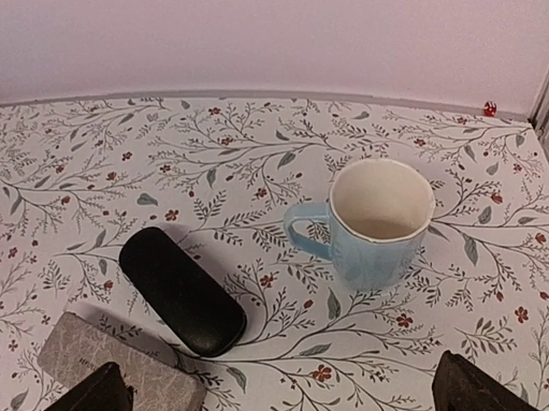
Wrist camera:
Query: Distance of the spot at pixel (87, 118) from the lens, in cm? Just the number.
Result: 56.6
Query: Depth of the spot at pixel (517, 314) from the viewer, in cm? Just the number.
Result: 30.0
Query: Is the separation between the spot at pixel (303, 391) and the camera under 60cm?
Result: Yes
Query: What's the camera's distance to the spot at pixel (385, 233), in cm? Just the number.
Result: 32.4
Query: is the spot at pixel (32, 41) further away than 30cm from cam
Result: Yes
